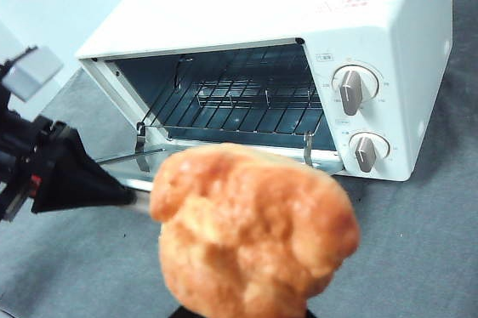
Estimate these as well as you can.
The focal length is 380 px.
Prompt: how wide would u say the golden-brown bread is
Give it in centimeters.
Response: Around 4.7 cm.

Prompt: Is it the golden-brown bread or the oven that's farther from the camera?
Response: The oven.

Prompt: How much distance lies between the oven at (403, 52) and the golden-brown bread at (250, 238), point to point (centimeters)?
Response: Around 26.2 cm.

